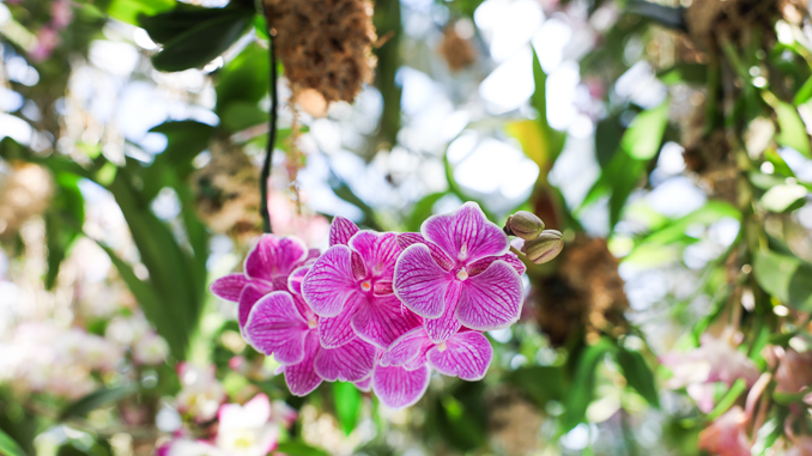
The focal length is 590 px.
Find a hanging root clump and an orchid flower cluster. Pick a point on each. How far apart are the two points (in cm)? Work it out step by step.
Hanging root clump: pixel (581, 293), depth ≈ 70.1 cm
Orchid flower cluster: pixel (386, 301), depth ≈ 32.1 cm
Difference in the image plane ≈ 24.0 cm
Depth difference = 70.1 - 32.1 = 38.0 cm
Distance = √(difference in the image plane² + depth difference²) = √(24.0² + 38.0²) = 44.9 cm
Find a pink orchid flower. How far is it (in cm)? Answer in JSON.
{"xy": [459, 274], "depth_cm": 30.3}
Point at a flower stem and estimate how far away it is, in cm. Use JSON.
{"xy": [270, 135], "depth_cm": 43.1}
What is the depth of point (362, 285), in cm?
31.7
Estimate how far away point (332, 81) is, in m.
0.471
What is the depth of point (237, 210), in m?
0.595
